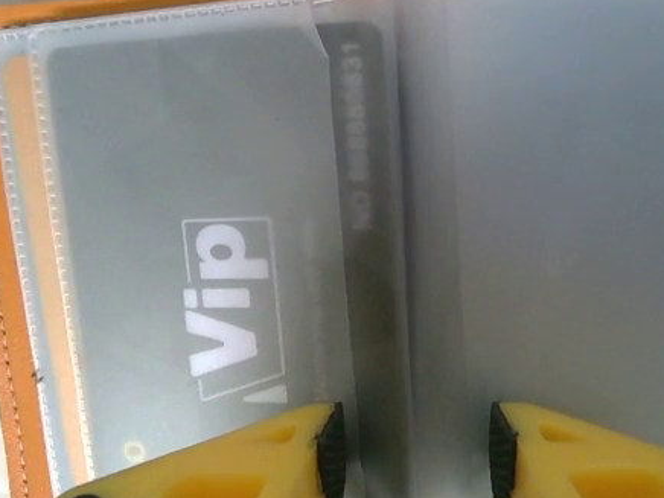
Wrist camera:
**If the camera pans right, will the grey credit card at pixel [157, 185] drift toward the middle of the frame?**
no

**Sweeping right in the camera image, does the gripper travel away from or toward the grey credit card at pixel [157, 185]?**
away from

